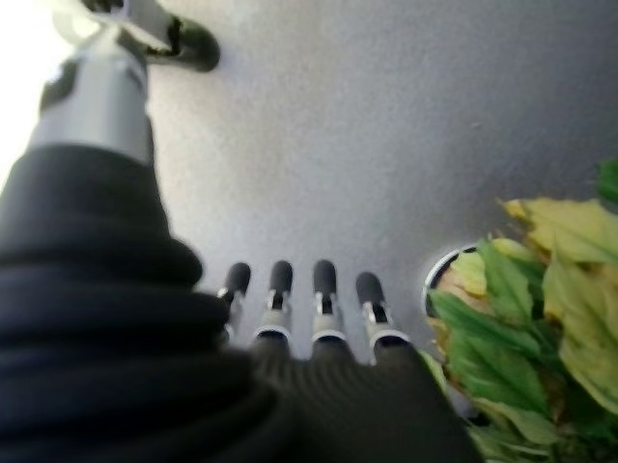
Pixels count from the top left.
### For the log: distance between point x=577, y=226 and point x=589, y=258? (Unit: cm) Reply in plain English.
Best guess: 3.6 centimetres.

### Depth estimate for the green leafy plant at x=521, y=317, please. (Unit: cm) Reply in plain English.
About 32.2 centimetres from the camera.

### Of point x=551, y=193 and point x=577, y=226, which one is farther from the camera? Reply in plain English.
I think point x=551, y=193.

### Distance of point x=504, y=329 from the lens? (Unit: cm) Reply in plain English.
About 32.6 centimetres from the camera.

### Give me the range from the camera to point x=589, y=258. (Unit: cm) Reply in plain English.
Point x=589, y=258 sits about 26.5 centimetres away.

